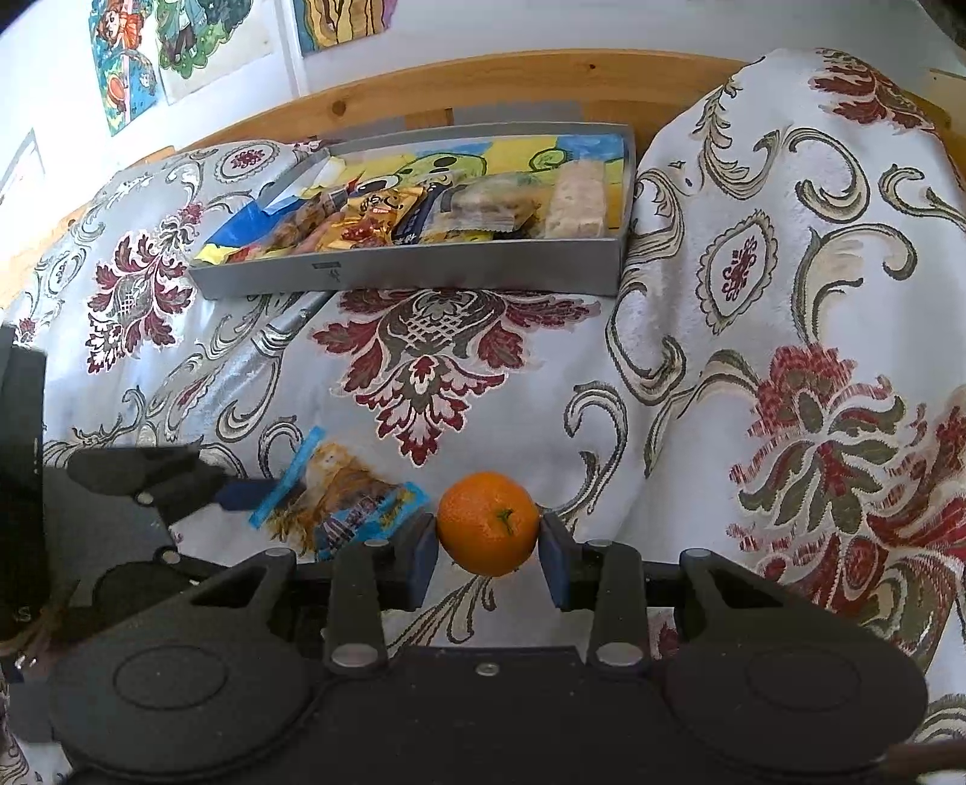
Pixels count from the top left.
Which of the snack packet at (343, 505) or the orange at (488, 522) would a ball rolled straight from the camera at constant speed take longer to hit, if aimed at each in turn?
The snack packet
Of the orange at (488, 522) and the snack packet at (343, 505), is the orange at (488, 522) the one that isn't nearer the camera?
No
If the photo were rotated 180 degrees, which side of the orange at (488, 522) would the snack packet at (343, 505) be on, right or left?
Right
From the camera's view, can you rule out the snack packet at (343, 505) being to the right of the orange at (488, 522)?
Yes
